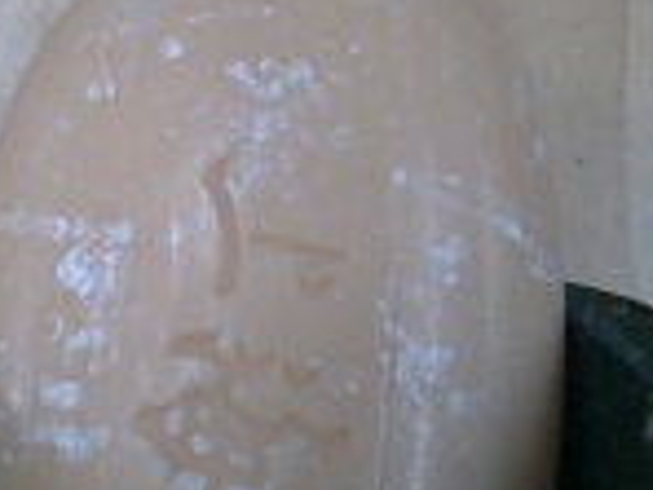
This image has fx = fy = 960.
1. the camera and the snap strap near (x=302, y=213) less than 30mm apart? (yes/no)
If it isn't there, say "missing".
missing
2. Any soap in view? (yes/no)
Yes.
